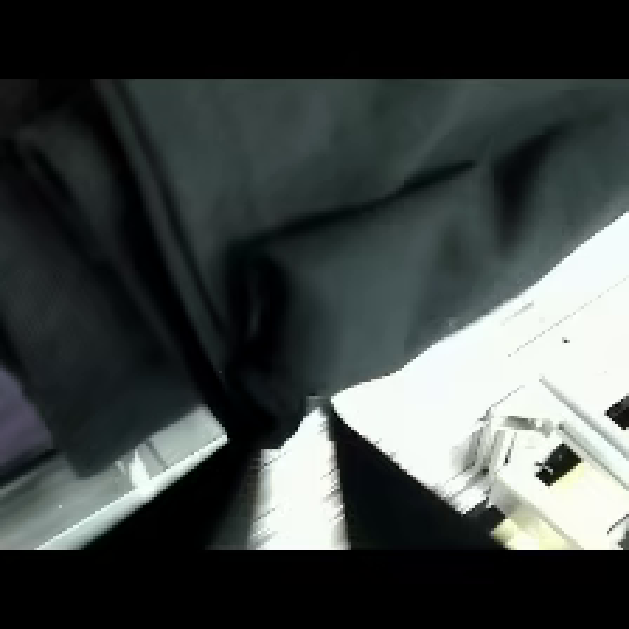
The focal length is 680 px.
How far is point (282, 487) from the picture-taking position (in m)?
0.330

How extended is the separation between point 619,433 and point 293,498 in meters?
0.180

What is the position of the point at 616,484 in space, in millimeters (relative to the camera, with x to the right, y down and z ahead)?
(177, 87, 368)

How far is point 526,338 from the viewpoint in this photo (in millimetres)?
386

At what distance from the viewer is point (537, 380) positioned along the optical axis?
394mm

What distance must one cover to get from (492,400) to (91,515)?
245 mm

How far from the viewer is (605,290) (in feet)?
1.342

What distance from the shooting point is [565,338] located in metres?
0.414

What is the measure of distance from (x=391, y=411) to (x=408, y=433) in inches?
1.38

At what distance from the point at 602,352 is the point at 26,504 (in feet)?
1.250

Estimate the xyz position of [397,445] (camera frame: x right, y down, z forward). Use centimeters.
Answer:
(5.8, 6.7, 37.8)

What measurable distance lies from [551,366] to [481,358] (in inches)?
2.50

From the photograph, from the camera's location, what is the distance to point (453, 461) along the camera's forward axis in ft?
1.452

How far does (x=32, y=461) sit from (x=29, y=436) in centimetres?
1.3

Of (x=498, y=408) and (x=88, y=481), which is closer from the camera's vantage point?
(x=88, y=481)

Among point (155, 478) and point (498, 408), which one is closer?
point (155, 478)

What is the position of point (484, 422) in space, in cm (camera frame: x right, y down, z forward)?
(11.7, 6.0, 41.2)

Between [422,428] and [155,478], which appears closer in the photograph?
[155,478]

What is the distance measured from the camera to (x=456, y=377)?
36.6cm

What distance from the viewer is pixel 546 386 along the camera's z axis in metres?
0.391

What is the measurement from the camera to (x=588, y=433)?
0.372 metres
